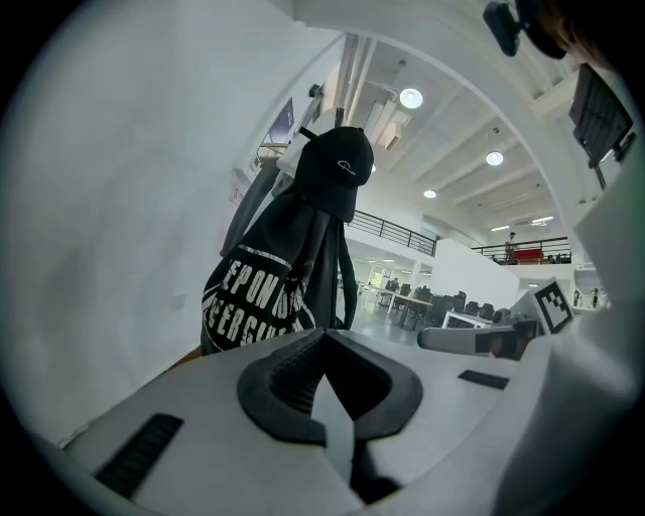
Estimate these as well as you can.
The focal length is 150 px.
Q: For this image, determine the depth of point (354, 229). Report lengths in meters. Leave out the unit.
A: 6.17
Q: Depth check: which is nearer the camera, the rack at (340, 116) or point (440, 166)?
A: rack at (340, 116)
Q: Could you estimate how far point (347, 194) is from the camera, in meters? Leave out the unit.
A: 0.33
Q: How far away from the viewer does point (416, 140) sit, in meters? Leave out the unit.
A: 3.92
